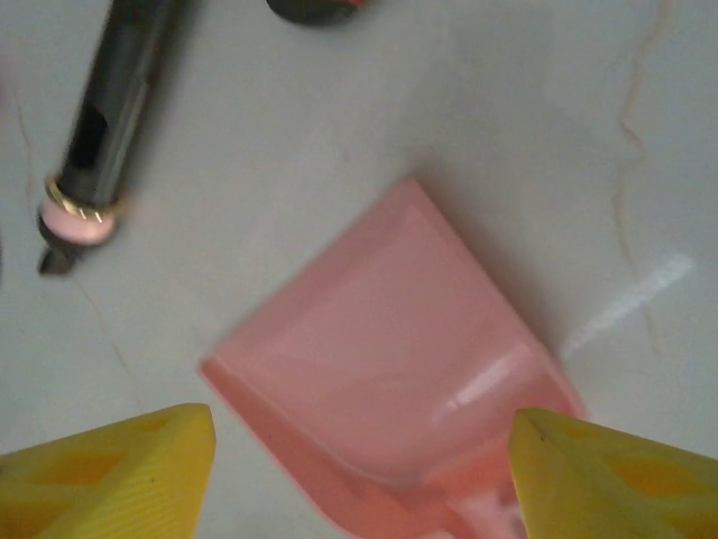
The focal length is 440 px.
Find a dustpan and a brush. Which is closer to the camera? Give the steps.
Dustpan: pixel (381, 383), depth ≈ 20.3 cm
Brush: pixel (107, 125), depth ≈ 16.0 cm
Comparison: 16.0 < 20.3
Closer: brush
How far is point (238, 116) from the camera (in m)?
0.169
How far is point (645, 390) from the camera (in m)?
0.170
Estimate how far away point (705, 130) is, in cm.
13.0
